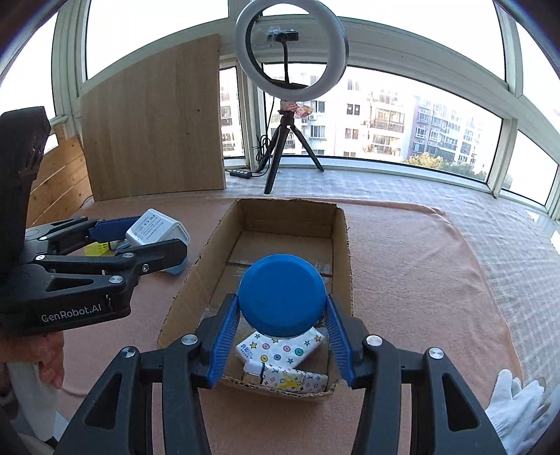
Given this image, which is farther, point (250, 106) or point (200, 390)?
point (250, 106)

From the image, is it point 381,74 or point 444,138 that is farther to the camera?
point 444,138

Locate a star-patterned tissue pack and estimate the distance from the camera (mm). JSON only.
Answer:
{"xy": [280, 348], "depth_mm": 186}

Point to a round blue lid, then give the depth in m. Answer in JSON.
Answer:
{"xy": [281, 296], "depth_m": 0.111}

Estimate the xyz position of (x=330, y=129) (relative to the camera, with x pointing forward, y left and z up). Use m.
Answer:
(0.553, -0.144, 0.328)

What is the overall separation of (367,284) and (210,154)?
437mm

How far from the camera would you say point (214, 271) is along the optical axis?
280mm

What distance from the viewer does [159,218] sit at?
0.139 meters

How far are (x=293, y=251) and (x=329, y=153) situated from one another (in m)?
0.407

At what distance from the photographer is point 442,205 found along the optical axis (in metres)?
0.442

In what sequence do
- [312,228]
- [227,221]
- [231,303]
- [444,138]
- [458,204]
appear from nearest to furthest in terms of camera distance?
[231,303], [227,221], [312,228], [458,204], [444,138]

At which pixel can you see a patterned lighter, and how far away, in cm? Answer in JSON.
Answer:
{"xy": [290, 379], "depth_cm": 16.2}

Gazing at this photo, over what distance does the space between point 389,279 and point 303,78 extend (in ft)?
1.640

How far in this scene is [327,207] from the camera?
31.9 cm

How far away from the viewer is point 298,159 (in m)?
0.601

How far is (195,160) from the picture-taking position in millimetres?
477

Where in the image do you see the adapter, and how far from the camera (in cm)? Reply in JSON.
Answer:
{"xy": [153, 228], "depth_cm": 13.4}

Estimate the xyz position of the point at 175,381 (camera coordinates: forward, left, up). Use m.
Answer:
(0.054, 0.034, -0.045)

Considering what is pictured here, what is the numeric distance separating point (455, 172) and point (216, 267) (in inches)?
31.87

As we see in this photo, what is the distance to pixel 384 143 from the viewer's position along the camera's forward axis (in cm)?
55.2

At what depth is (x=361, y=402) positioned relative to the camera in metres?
0.165
